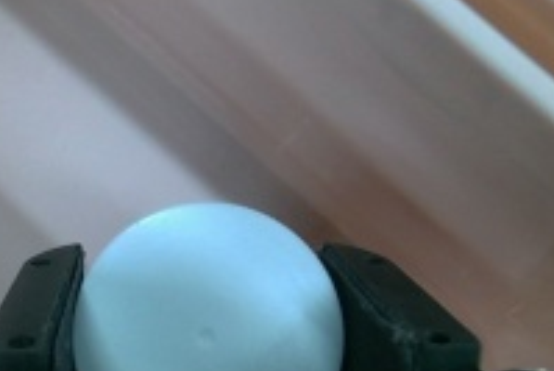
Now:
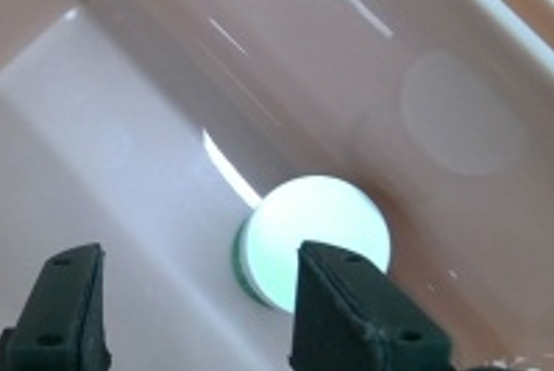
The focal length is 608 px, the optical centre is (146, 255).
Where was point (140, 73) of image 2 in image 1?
[34, 35]
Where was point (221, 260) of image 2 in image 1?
hidden
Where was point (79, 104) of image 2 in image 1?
out of view
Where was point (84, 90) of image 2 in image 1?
out of view
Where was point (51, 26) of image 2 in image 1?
out of view
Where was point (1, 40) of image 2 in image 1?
out of view
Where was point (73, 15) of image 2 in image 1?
out of view
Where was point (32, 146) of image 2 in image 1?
out of view
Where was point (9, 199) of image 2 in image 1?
out of view
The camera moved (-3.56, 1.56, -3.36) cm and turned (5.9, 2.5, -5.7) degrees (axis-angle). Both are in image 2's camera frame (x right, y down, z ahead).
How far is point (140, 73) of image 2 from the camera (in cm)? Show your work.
In image 1: (34, 35)
Lens distortion: small
Without the rotation = (34, 35) rotated by (-5.9, -2.5, 5.7) degrees = (29, 91)
Shift in x = 29 − 140 = -111 px
Pixels from centre = 29 − 146 = -117 px
Depth = (focal length × move right − pixels from centre × move ahead) / shift = (608 × (-3.56) − (-117) × (-3.36)) / (-111) = (-2164.48 − 393.12) / (-111) = -2557.6 / (-111) = 23.0 cm
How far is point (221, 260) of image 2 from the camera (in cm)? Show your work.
In image 1: hidden, so can't triangulate
Depth ≈ 22.4 cm
